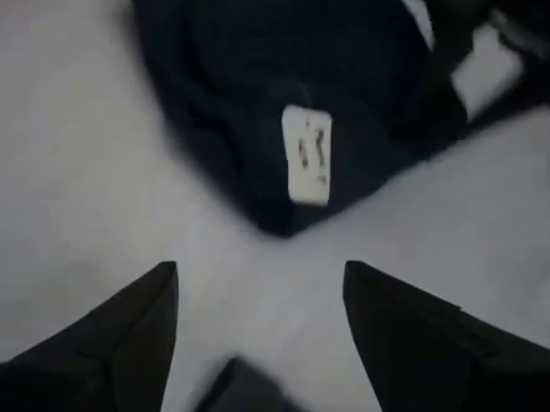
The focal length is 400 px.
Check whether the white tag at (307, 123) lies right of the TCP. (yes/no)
yes

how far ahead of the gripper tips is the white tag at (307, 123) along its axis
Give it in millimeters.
approx. 145 mm

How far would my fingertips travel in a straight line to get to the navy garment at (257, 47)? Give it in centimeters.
approx. 17.4 cm

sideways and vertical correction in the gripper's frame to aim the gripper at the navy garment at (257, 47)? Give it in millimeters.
5 mm right, 64 mm up

